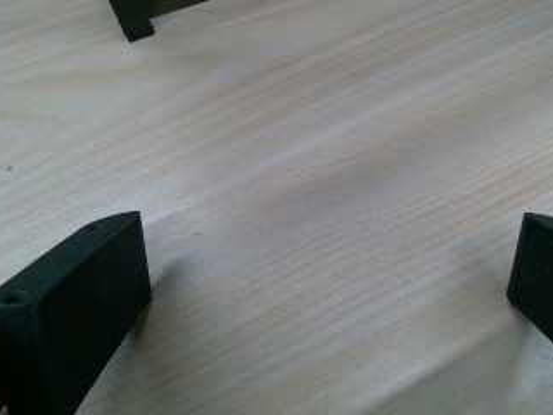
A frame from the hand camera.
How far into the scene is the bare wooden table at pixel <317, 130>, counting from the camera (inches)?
~6.7 inches
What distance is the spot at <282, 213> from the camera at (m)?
~0.152 meters
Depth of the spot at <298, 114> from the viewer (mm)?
~174 millimeters
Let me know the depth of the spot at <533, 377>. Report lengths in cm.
~12.1 centimeters
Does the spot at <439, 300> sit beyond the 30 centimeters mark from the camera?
no
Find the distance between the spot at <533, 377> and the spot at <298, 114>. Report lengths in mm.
~136 millimeters
